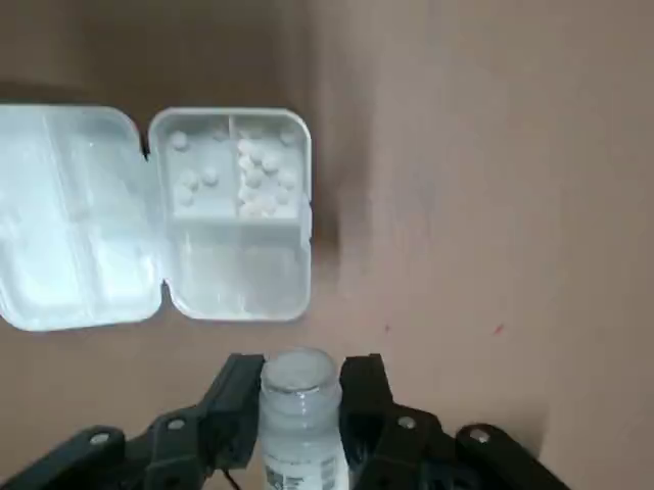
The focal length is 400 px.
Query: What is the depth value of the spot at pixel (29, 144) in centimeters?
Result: 17.2 centimetres
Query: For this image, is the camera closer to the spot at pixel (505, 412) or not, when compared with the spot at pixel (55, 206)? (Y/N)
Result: N
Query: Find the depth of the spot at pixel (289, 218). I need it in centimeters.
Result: 19.7 centimetres
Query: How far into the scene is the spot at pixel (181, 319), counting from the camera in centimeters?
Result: 23.6 centimetres
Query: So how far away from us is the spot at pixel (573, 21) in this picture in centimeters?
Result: 19.4 centimetres
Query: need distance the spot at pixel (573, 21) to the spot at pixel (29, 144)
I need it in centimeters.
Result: 26.3 centimetres
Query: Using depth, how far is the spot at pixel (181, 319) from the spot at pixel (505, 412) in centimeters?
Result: 24.7 centimetres
